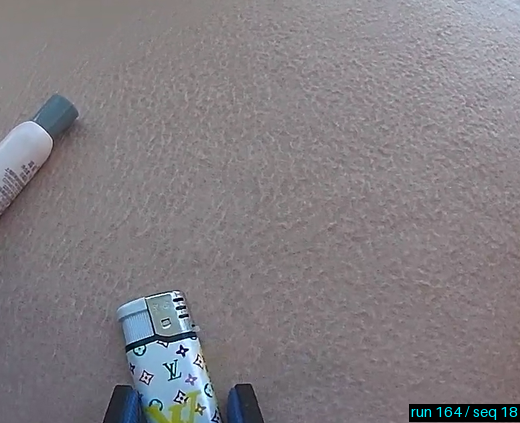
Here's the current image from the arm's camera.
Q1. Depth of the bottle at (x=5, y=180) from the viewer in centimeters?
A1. 14.3cm

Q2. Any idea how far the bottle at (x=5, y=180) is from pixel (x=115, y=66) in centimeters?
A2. 7.8cm

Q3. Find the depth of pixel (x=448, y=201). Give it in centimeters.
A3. 15.2cm

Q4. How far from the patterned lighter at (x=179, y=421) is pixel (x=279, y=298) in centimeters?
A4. 5.1cm

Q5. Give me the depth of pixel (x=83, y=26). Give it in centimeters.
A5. 20.3cm

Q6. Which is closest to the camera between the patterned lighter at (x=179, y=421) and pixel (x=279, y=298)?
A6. the patterned lighter at (x=179, y=421)

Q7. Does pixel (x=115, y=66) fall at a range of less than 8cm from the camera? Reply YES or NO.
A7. NO

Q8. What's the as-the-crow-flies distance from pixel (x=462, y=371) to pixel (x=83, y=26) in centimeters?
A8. 24.3cm

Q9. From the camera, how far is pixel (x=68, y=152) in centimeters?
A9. 16.2cm

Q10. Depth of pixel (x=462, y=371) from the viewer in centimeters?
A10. 12.3cm

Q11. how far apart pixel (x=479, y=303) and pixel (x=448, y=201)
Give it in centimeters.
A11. 4.0cm

